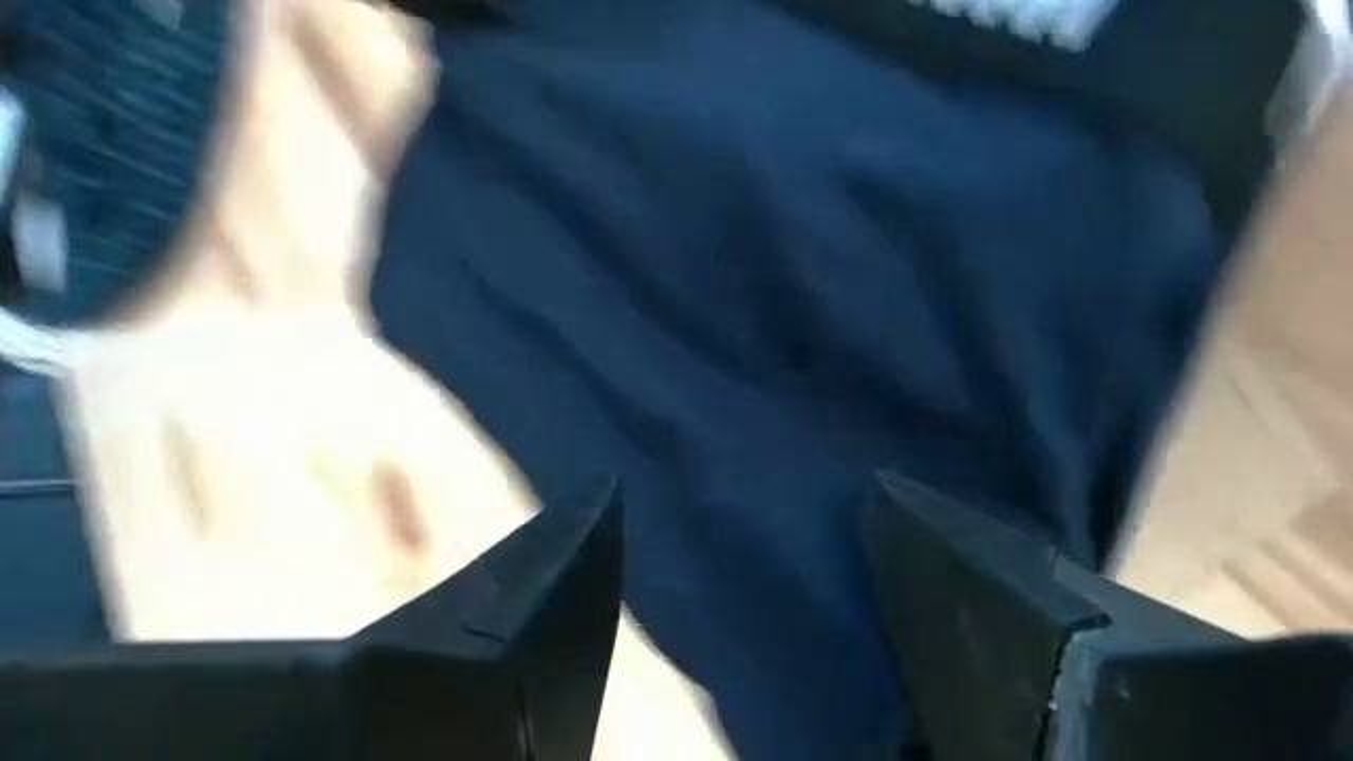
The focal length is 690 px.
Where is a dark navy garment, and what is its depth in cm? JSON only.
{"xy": [772, 267], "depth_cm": 15.7}
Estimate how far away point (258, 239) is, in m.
0.314
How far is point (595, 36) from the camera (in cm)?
19.1
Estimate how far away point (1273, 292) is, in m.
0.109
